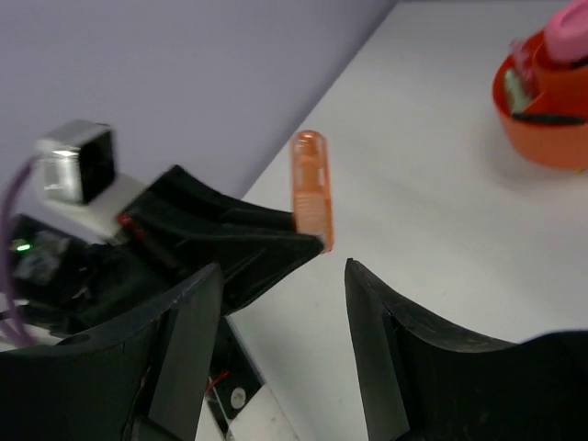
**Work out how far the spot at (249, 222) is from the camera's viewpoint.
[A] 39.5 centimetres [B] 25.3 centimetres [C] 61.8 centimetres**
B

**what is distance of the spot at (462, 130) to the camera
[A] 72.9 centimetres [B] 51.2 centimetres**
B

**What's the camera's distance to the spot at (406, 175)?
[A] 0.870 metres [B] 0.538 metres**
B

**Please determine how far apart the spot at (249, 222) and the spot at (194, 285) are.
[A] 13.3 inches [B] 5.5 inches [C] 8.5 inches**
B

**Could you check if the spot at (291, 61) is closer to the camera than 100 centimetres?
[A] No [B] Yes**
B

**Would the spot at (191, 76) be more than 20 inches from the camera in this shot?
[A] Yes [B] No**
A

